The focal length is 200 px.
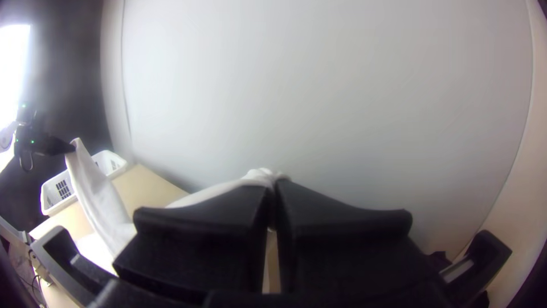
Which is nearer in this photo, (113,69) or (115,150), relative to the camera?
(113,69)

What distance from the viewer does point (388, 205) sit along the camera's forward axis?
0.485 meters

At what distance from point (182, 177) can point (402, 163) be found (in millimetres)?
881

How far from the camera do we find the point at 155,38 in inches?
26.32

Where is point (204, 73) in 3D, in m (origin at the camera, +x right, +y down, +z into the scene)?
(-0.230, -0.189, 0.603)

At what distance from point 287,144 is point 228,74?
27.3 cm

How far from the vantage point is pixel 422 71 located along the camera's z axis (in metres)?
0.348

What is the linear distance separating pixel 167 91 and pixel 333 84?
64.4 cm

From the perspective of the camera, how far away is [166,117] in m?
0.761

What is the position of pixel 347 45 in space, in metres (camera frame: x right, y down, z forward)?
(0.174, -0.201, 0.407)

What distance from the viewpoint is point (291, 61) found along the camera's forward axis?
1.565ft

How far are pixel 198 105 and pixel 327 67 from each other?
0.452 m

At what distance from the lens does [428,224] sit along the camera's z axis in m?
0.438

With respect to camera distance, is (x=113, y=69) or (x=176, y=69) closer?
(x=176, y=69)

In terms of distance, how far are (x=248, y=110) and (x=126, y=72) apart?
859 mm

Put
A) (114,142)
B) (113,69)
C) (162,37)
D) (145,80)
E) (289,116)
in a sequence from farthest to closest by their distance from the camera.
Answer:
(114,142) > (113,69) > (145,80) > (162,37) > (289,116)

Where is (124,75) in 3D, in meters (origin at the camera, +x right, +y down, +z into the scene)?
(-0.878, -0.328, 0.868)

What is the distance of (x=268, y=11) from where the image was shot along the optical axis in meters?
0.455

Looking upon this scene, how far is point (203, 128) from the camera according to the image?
676 mm

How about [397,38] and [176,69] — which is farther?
[176,69]

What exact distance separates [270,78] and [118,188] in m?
0.740

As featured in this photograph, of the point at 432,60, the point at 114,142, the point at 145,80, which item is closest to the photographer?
the point at 432,60

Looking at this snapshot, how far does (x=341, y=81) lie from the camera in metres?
0.442
